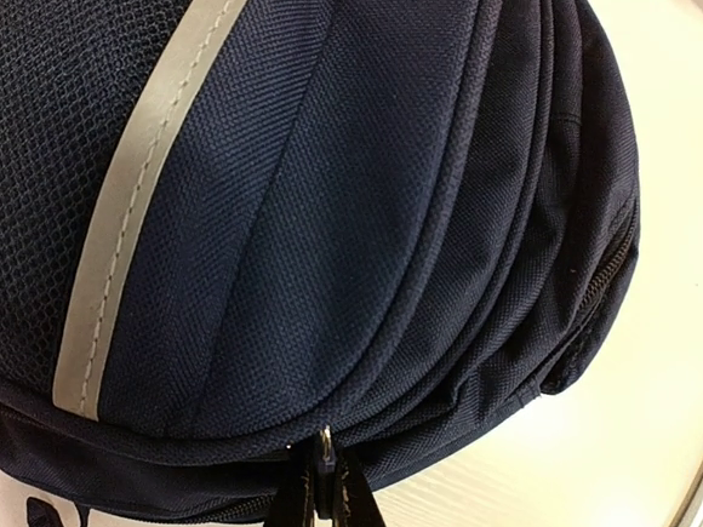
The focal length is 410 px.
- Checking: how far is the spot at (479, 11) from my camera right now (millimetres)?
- Approximately 83 millimetres
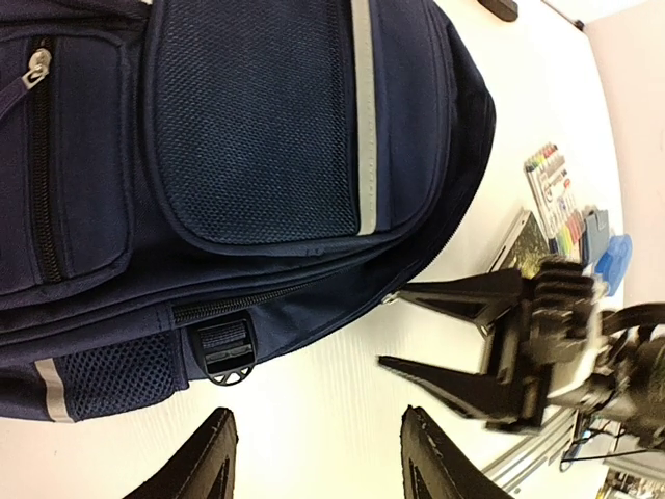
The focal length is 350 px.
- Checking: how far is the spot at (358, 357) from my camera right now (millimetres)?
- Approximately 279 millimetres
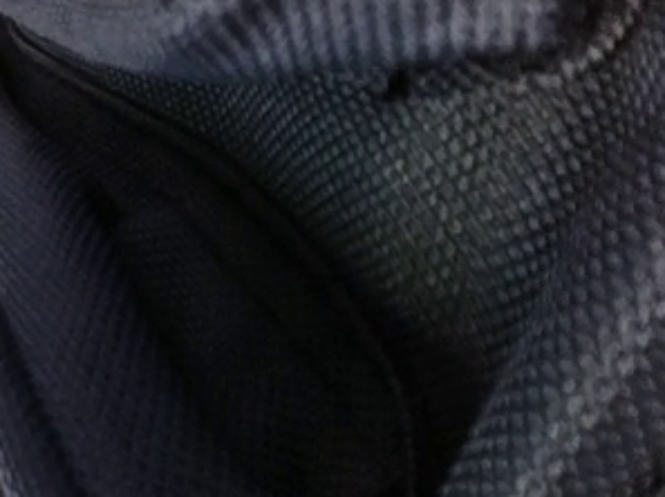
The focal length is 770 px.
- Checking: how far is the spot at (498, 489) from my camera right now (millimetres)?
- Approximately 65 millimetres
